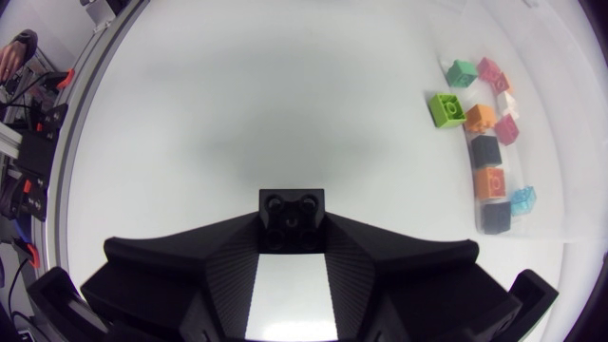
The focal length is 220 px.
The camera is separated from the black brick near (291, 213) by 9.9 centimetres.
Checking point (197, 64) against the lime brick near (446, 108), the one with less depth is the lime brick near (446, 108).
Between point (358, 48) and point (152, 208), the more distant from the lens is point (358, 48).
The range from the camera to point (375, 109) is 19.4 centimetres.
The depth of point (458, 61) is 18.1 centimetres.
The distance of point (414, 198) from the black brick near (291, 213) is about 12.9 centimetres.
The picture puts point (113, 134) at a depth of 18.6 centimetres.
